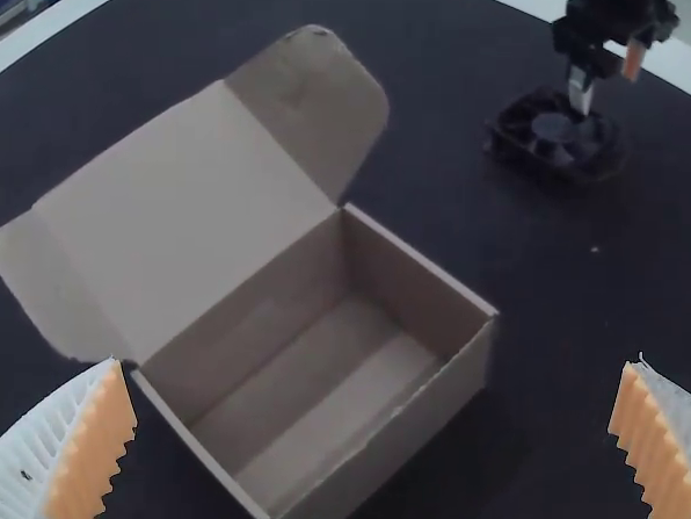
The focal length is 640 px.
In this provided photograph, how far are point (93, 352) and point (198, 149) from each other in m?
0.16

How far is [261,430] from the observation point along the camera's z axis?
41.5cm

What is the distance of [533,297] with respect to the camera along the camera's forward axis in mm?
461

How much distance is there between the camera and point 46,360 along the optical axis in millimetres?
467

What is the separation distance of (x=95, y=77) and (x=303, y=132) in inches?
18.42

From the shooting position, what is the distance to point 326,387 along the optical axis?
43.1cm

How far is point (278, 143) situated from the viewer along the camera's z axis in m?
0.42

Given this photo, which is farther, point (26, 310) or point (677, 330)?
point (677, 330)

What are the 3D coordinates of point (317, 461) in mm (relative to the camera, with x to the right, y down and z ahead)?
(-19, 130, 396)

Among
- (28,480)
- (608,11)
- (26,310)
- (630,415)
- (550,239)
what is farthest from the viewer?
(550,239)

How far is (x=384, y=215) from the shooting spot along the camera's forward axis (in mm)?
527

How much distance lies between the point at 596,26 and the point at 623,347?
0.791 ft

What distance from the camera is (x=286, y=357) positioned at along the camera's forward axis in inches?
17.67

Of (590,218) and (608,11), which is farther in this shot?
(590,218)

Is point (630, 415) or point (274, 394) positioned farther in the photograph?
point (274, 394)

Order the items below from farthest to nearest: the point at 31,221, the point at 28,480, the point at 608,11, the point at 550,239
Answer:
1. the point at 550,239
2. the point at 608,11
3. the point at 31,221
4. the point at 28,480

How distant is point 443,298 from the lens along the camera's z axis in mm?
379

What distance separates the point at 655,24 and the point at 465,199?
0.23m

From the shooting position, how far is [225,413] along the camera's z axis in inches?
16.72

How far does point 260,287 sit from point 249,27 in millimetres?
477

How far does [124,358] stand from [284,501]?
0.14m

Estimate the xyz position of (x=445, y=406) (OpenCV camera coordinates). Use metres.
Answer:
(0.061, 0.090, 0.379)

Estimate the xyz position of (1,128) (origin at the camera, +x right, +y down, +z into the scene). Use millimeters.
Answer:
(-453, -173, 698)
